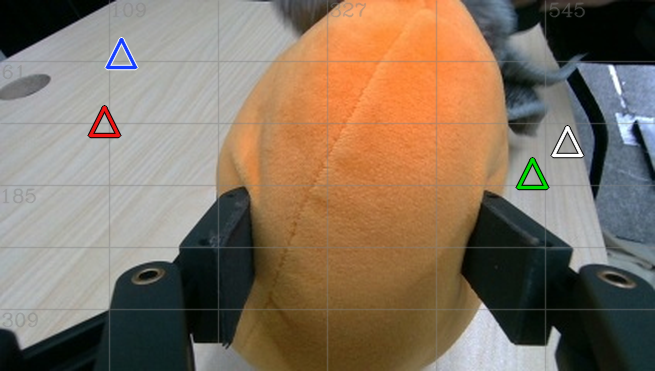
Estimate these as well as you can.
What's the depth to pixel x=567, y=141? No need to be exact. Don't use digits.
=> two hundred thirty-eight millimetres
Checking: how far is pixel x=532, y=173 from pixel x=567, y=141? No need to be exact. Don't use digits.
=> forty-seven millimetres
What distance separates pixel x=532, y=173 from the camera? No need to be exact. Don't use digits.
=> two hundred twenty-one millimetres
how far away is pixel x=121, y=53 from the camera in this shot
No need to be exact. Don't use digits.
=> three hundred eighty-four millimetres
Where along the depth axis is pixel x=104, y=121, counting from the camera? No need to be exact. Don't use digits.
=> two hundred ninety-six millimetres
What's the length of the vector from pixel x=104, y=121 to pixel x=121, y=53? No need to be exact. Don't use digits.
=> one hundred thirty-five millimetres
